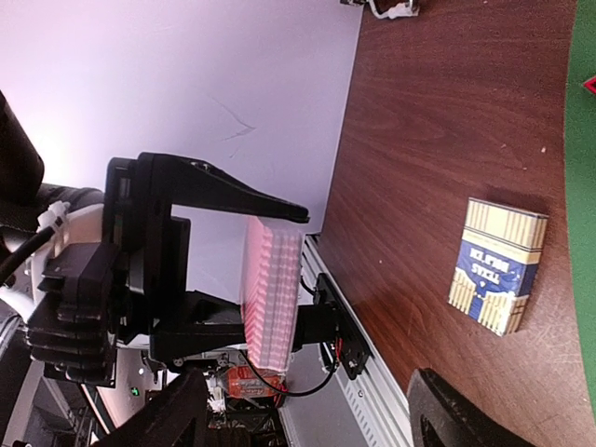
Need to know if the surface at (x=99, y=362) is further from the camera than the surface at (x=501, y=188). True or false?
False
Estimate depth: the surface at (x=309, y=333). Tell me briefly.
The surface at (x=309, y=333) sits about 45.2 cm away.
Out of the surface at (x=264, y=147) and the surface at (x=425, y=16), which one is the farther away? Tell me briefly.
The surface at (x=264, y=147) is further away.
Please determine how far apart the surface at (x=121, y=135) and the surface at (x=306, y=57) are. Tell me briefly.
35.2 cm
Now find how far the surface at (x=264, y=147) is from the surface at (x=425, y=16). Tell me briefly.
I'd say 34.7 cm.
